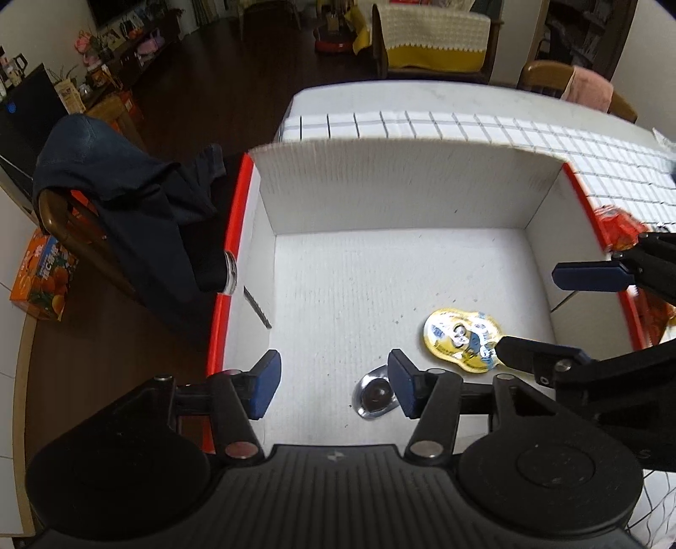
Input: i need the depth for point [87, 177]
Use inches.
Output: 17.2 in
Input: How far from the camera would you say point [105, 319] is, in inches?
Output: 42.1 in
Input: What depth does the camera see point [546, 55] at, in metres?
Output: 2.072 m
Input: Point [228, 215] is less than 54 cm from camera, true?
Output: no
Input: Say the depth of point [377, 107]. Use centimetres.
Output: 41.7 cm
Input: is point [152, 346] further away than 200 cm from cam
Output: no
